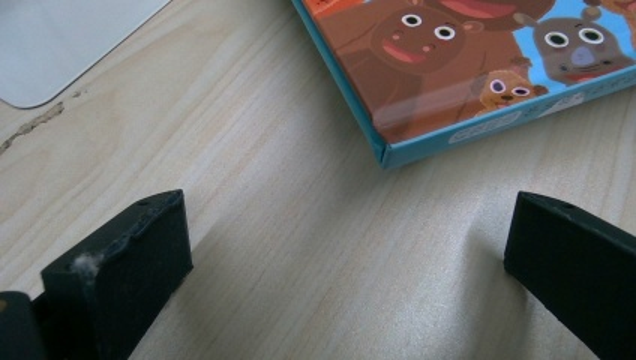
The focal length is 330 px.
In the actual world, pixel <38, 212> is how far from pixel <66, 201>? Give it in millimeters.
9 millimeters
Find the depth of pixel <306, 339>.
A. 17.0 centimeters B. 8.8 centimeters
B. 8.8 centimeters
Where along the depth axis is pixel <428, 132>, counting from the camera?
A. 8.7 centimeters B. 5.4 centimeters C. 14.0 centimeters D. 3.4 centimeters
A. 8.7 centimeters
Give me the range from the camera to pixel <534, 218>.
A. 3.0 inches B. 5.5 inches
A. 3.0 inches
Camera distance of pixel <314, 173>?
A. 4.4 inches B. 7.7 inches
A. 4.4 inches
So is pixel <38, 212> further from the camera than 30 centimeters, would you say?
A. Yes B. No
B. No
